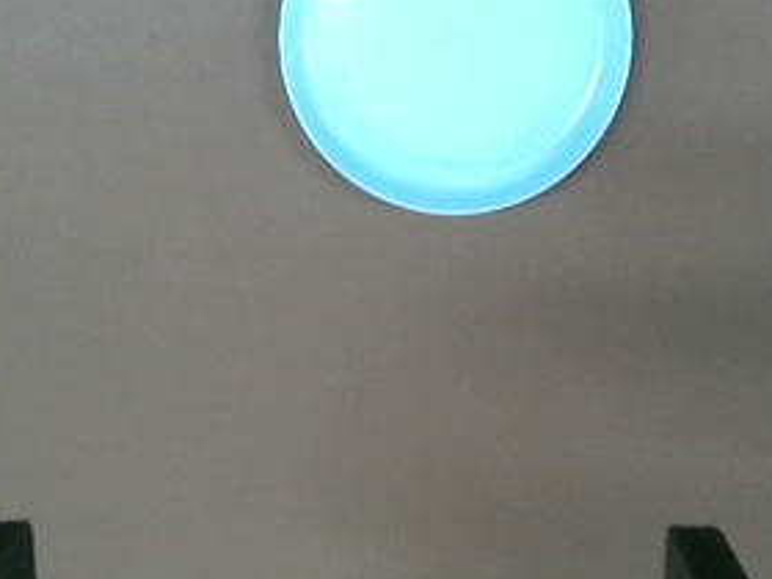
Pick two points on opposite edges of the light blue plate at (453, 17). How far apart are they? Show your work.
Real span ≈ 18.6 cm
Edges: (279, 37), (630, 37)
Span in the image = 630 − 279 = 351 px
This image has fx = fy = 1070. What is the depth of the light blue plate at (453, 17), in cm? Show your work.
Distance from the camera = focal length × real span / span in the image = 1070 × 18.6 / 351 = 56.7 cm
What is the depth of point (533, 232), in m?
0.598
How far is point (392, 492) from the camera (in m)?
0.622
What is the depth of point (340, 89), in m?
0.584
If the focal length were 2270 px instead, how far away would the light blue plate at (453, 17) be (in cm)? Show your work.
Distance from the camera = focal length × real span / span in the image = 2270 × 18.6 / 351 = 120.3 cm
